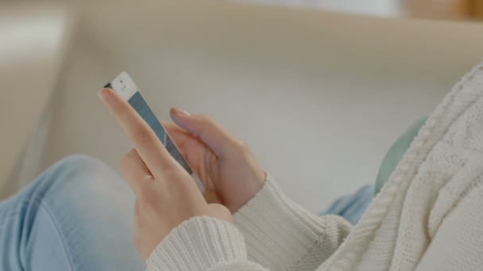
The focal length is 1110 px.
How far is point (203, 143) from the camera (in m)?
1.194
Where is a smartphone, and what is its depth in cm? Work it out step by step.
Location: (146, 114)
Endpoints: (117, 76), (191, 173)
Span in pixels = sqrt((191 - 117)**2 + (173 - 76)**2) = 122 px
True span ~ 12.3 cm
Distance = focal length * true span / span in pixels = 1110 * 12.3 / 122 = 111.9 cm
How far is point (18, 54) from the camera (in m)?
1.498
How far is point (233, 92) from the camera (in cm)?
156.8
